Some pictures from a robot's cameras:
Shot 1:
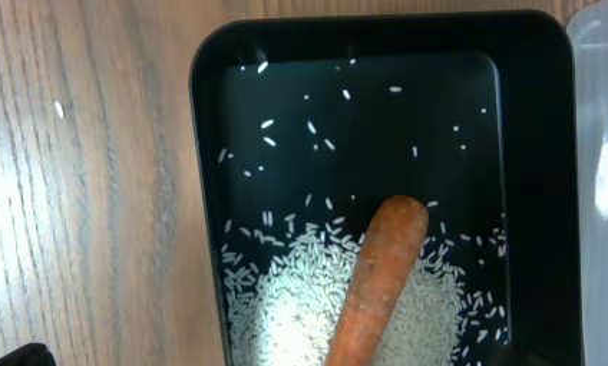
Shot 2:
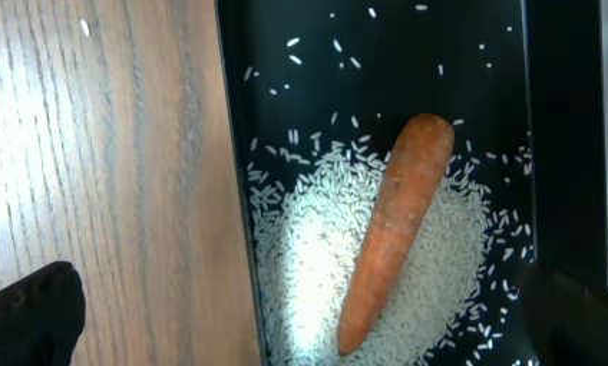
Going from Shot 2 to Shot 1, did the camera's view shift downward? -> No
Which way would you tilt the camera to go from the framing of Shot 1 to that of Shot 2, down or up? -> Down
